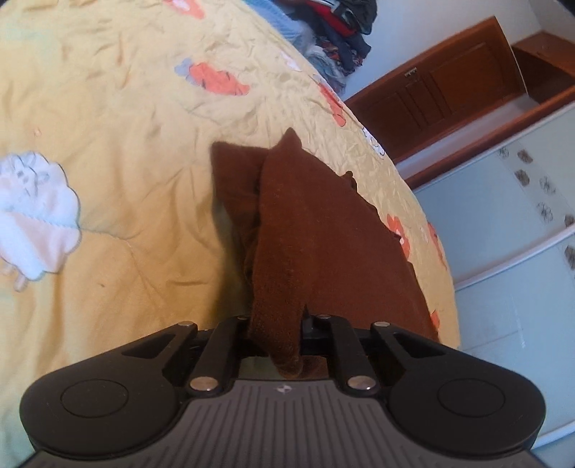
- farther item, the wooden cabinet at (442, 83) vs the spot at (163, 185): The wooden cabinet at (442, 83).
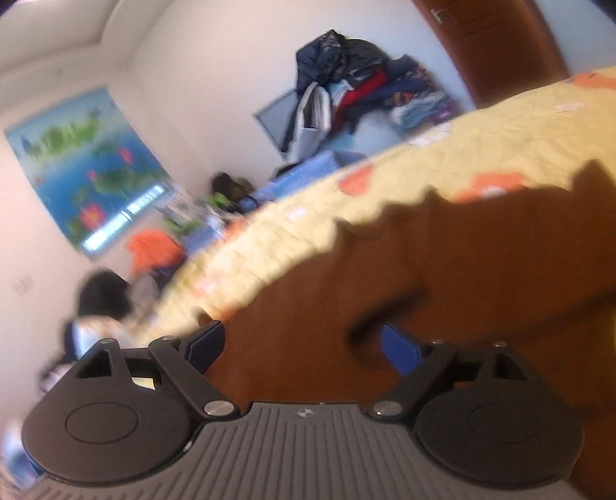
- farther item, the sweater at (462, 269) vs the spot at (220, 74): The spot at (220, 74).
